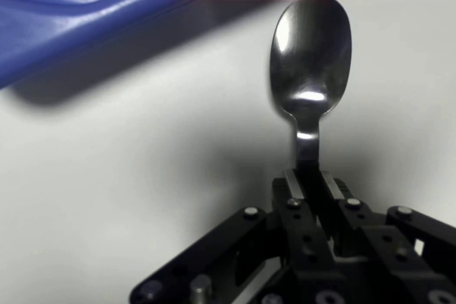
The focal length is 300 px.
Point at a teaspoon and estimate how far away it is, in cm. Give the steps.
Location: (311, 56)
Edges: (270, 78), (346, 83)
Size in pixels = √((346 - 270)² + (83 - 78)²) = 76 px
Real size ≈ 4.2 cm
Distance = focal length · real size / size in pixels = 300 · 4.2 / 76 = 16.6 cm
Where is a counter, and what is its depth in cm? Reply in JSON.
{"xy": [127, 174], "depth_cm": 16.1}
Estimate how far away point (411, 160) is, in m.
0.198
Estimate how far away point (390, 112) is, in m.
0.189
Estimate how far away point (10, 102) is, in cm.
14.4
